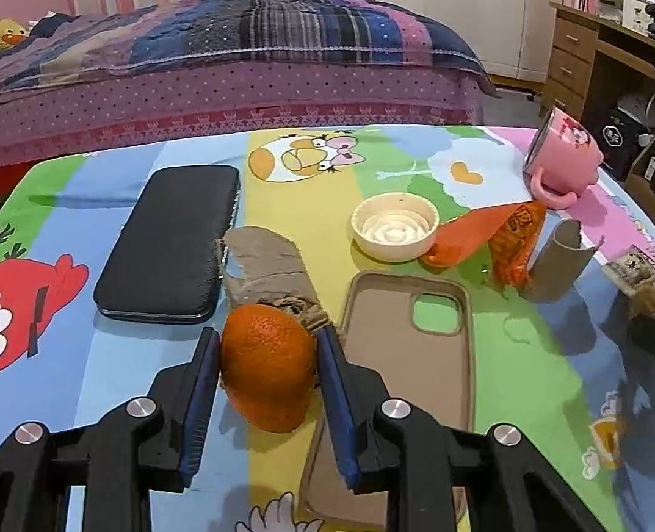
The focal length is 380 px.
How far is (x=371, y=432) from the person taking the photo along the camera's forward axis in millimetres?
75

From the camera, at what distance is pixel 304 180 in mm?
316

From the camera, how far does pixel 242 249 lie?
192mm

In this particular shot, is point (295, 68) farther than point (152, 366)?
Yes

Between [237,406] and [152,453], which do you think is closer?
[152,453]

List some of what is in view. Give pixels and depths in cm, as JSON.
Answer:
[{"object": "tan phone case", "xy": [408, 340], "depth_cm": 20.9}, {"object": "bed", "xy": [206, 59], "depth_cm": 84.6}, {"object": "black phone", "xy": [170, 248], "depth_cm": 23.5}, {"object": "cream lid", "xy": [395, 225], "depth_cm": 26.1}, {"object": "orange wrapper", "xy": [490, 233], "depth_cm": 22.5}, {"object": "tipped pink mug", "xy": [563, 160], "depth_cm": 29.8}]

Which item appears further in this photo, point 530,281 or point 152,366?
point 530,281

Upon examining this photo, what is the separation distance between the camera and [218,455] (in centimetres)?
15.7

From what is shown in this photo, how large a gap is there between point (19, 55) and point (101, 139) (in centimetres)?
91.1

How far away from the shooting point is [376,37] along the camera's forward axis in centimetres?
88.1

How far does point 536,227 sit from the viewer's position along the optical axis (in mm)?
217

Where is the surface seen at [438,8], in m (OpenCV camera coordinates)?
(0.783, -1.602, 1.931)

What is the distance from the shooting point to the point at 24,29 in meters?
1.330

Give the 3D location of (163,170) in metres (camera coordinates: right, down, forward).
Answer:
(-0.140, -0.083, 0.297)

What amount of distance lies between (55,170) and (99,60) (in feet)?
2.477

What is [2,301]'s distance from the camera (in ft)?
0.667

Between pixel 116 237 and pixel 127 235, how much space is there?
30mm

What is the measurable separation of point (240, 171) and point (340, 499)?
0.273 metres
